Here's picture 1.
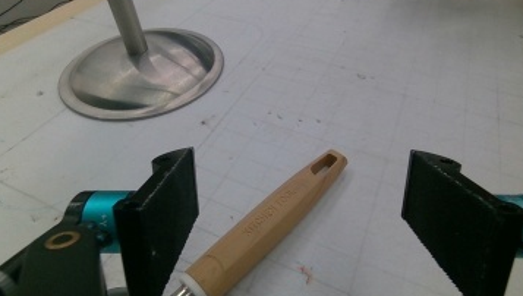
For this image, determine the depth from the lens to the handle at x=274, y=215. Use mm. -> 170
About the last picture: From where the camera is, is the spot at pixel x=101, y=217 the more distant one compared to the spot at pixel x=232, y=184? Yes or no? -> No
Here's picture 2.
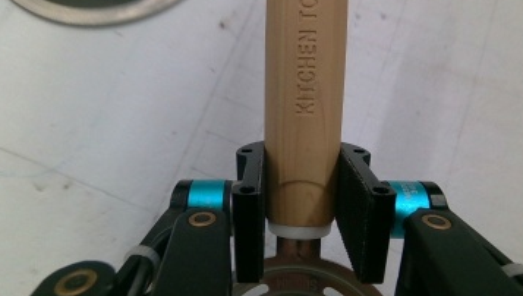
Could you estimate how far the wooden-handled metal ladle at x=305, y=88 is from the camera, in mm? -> 80
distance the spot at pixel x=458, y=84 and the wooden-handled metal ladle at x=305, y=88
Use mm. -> 127
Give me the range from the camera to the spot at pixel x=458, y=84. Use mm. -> 164
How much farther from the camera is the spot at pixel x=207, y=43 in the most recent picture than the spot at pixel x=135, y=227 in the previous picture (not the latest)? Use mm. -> 98
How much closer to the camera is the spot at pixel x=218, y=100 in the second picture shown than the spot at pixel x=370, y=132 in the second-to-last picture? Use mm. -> 72
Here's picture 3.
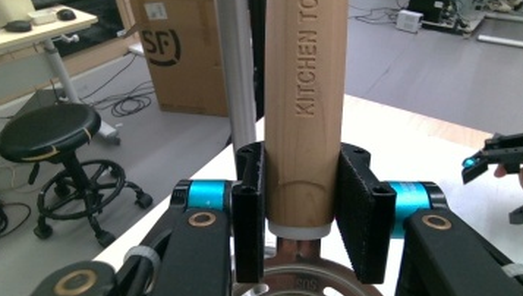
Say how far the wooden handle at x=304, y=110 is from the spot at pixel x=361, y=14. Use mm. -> 3709
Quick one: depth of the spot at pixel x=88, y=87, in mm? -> 2202
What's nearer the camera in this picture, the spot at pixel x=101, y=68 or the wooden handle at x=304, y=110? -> wooden handle at x=304, y=110
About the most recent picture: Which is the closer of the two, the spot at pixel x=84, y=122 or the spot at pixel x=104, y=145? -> spot at pixel x=84, y=122
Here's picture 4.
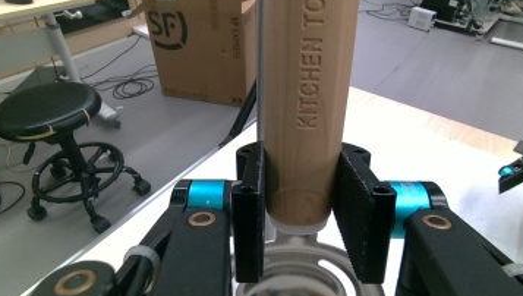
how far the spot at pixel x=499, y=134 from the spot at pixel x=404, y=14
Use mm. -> 1953
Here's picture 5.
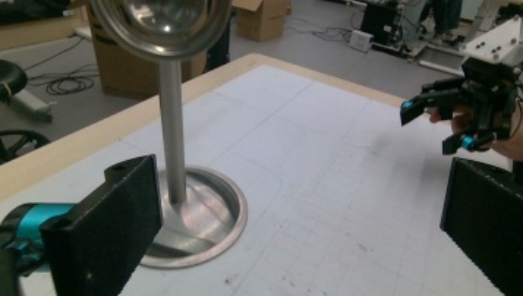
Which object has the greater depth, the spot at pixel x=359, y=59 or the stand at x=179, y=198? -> spot at pixel x=359, y=59
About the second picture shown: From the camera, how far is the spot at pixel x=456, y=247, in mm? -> 57
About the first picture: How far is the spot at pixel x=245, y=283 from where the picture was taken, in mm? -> 162
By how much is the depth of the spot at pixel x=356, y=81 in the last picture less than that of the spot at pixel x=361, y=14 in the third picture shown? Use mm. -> 914
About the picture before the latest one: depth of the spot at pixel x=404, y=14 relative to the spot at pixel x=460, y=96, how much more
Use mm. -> 1189
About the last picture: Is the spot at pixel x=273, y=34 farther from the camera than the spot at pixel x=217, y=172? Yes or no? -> Yes
